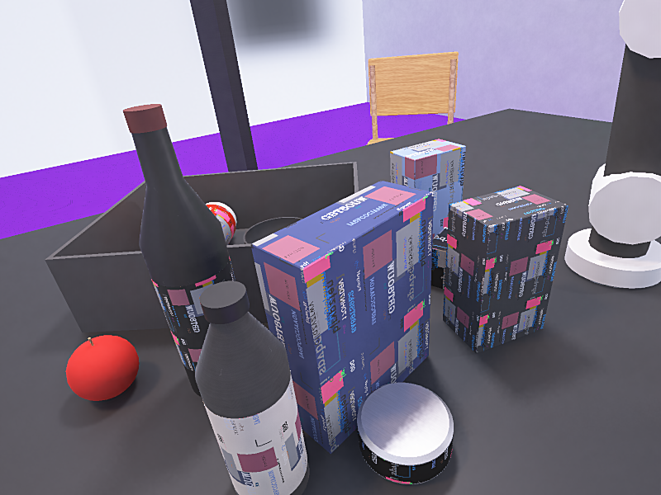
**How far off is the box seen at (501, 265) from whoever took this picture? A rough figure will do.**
roughly 16 inches

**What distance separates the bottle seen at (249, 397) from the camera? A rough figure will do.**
roughly 10 inches

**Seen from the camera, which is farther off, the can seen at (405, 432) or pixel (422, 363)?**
pixel (422, 363)

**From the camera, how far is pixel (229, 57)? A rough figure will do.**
roughly 93 inches

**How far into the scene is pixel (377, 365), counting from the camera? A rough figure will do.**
roughly 15 inches

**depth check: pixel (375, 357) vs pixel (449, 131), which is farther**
pixel (449, 131)

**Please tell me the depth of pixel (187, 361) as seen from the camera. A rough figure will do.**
roughly 17 inches

